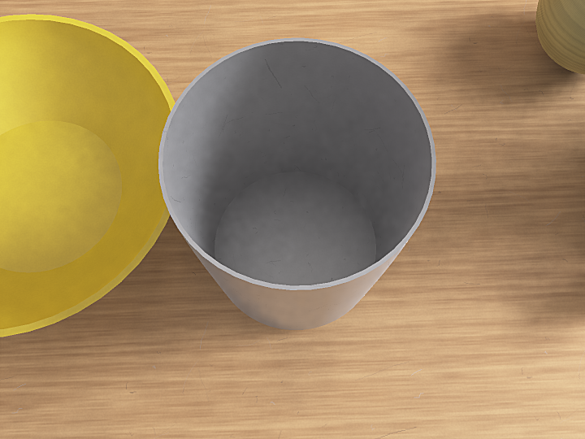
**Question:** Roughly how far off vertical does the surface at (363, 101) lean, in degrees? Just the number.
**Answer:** 3

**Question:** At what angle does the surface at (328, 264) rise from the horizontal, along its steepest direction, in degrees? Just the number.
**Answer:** 0

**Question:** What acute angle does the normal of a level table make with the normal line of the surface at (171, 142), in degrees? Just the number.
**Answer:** 88

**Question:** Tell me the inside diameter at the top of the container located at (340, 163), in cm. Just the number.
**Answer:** 10

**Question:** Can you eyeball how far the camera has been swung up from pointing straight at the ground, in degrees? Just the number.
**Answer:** 20

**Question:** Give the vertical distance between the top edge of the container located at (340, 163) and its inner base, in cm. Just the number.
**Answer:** 11

